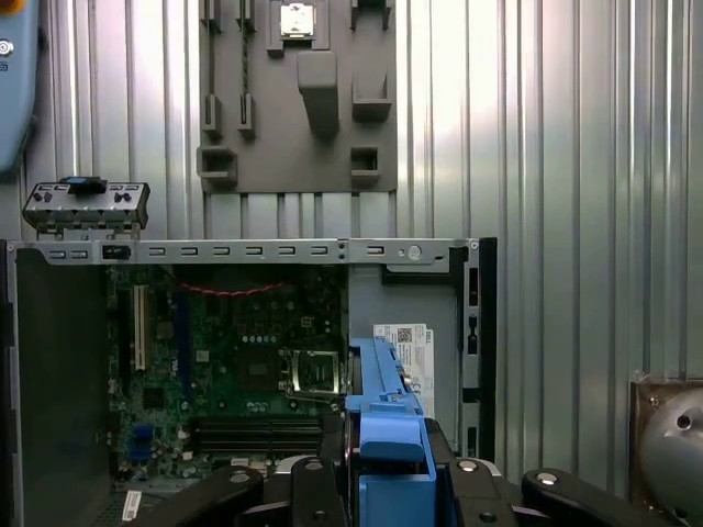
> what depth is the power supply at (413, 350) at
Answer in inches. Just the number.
12.2
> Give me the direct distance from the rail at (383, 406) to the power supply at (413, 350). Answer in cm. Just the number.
17.0
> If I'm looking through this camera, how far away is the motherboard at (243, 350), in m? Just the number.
0.450
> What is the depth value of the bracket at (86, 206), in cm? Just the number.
32.9
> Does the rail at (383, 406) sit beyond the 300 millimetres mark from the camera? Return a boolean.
False
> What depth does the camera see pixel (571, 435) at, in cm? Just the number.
47.0
